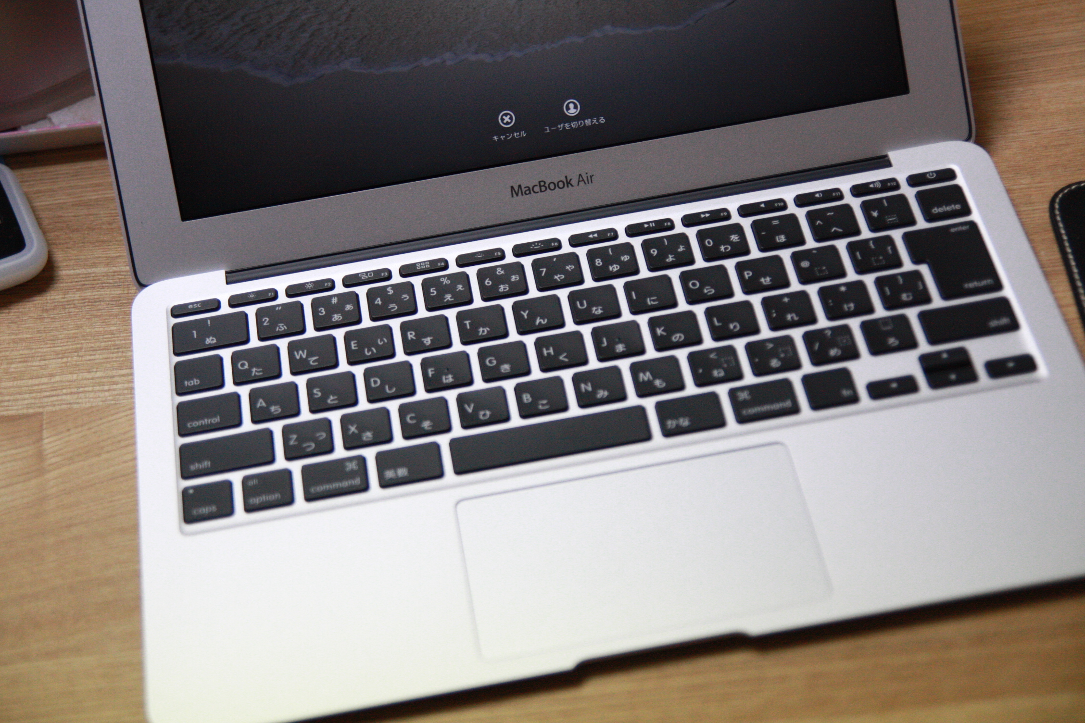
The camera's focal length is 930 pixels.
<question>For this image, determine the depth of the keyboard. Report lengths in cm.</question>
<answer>Depth: 30.4 centimeters.</answer>
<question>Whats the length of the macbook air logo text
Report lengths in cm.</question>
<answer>I'd guess 3.1 centimeters.</answer>
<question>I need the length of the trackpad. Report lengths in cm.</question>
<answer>It measures roughly 10.3 centimeters.</answer>
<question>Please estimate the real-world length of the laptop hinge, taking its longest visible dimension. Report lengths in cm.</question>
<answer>I make the laptop hinge about 23.7 centimeters.</answer>
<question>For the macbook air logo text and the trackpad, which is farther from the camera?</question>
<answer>It's the macbook air logo text.</answer>
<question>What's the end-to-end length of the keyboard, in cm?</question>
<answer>27.1 centimeters end to end.</answer>
